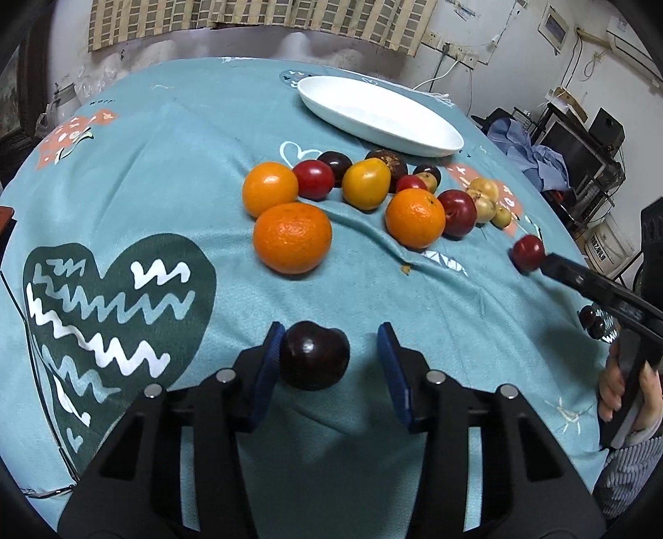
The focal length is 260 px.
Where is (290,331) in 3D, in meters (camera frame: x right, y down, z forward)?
(-0.017, 0.029, 0.104)

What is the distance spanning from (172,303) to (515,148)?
130.5 cm

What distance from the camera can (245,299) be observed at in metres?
0.13

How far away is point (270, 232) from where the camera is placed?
0.414ft

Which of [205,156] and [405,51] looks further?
[405,51]

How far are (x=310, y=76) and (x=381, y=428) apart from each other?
55.4 centimetres

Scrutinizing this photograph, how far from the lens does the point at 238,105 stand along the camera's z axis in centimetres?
26.6

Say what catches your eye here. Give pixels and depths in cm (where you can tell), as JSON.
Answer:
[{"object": "dark purple round plum", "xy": [314, 355], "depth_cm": 9.6}, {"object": "lone red plum", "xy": [527, 253], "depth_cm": 19.7}, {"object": "white oval ceramic dish", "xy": [431, 143]}]

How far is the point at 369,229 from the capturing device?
0.581 feet

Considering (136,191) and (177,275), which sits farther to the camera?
(136,191)

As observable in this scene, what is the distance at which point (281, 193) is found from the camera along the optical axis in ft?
0.50

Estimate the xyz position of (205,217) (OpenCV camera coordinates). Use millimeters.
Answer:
(-83, -30, 152)

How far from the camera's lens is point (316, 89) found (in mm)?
322

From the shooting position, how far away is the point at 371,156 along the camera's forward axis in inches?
8.70

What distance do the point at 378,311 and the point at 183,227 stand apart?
0.434 feet

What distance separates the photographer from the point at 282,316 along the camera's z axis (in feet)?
0.42

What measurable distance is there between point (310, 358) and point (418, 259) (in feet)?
0.38

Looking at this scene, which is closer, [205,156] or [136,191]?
[136,191]
